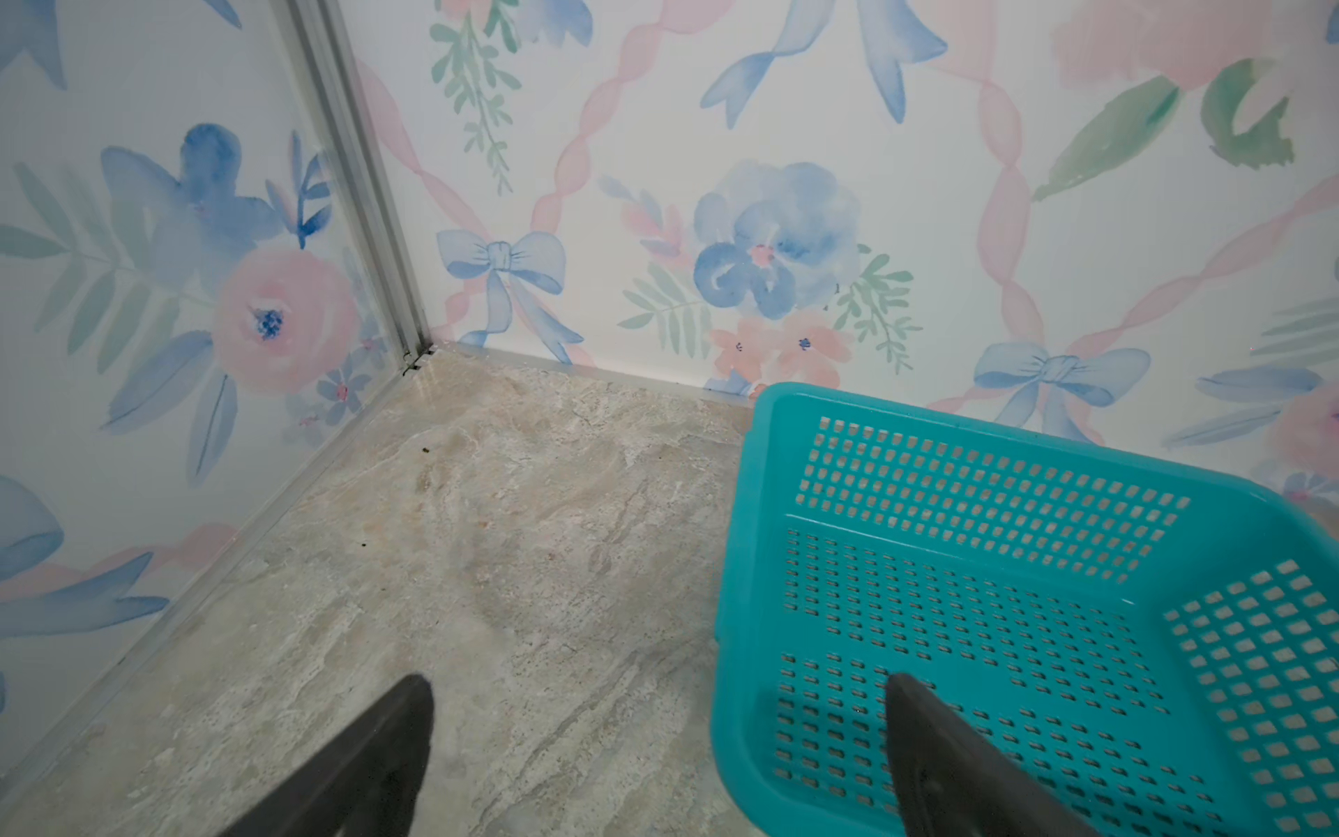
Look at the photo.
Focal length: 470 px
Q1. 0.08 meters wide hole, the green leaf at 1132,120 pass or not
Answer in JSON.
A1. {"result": true}

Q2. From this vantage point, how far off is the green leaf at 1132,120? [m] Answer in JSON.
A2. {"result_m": 0.337}

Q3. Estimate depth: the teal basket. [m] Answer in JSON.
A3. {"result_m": 0.357}

